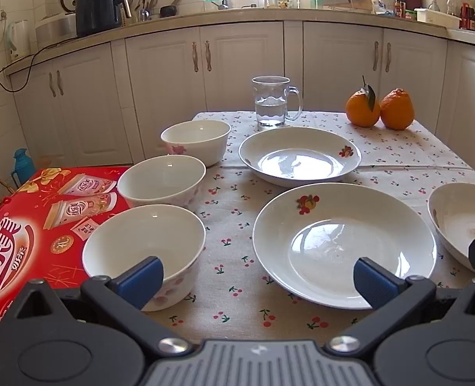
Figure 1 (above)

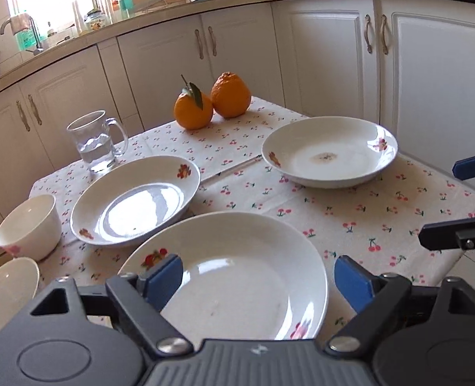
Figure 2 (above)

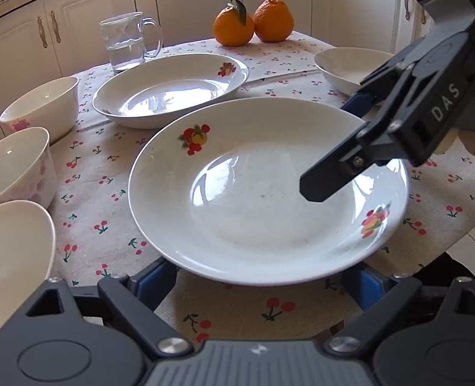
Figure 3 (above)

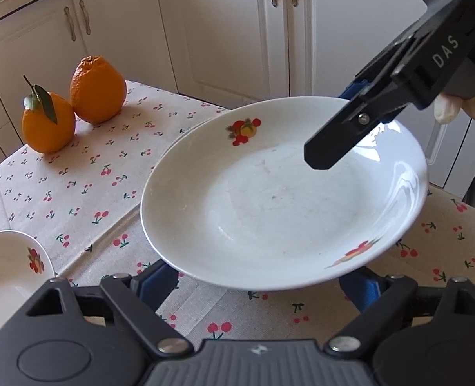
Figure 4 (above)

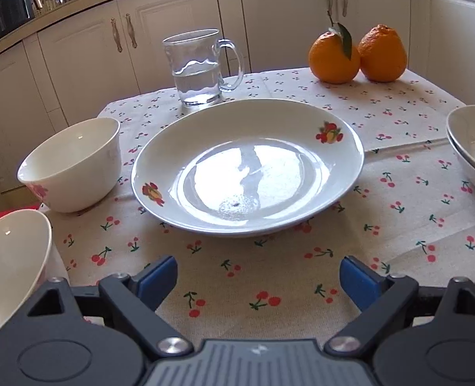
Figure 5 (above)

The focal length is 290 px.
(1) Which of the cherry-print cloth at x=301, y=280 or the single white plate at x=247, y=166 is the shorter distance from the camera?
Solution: The nearer one is the cherry-print cloth.
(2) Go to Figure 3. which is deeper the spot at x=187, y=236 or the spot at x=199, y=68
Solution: Probably the spot at x=199, y=68.
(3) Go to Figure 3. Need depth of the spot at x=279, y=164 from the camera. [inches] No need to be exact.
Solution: 8in from the camera.
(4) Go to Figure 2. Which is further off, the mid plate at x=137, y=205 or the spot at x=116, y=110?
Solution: The spot at x=116, y=110 is further.
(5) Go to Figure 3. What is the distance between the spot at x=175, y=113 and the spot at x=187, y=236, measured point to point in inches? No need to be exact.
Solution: Best guess: 5in.
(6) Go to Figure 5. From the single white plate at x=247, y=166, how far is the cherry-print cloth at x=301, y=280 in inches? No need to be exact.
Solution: My estimate is 5in.
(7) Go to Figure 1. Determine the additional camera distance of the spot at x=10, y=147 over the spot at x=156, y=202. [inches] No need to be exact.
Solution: That's about 41in.
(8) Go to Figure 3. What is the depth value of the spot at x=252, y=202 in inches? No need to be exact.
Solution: Maybe 7in.
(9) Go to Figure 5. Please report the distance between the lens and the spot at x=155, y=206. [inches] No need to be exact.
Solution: Maybe 8in.
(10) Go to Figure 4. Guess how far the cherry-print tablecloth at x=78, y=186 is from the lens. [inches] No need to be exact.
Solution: Roughly 11in from the viewpoint.
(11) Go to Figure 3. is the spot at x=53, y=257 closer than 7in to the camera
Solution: Yep
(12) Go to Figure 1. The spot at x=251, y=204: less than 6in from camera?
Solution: Nope
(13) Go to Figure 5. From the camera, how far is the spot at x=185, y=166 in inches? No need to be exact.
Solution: Somewhere near 10in.
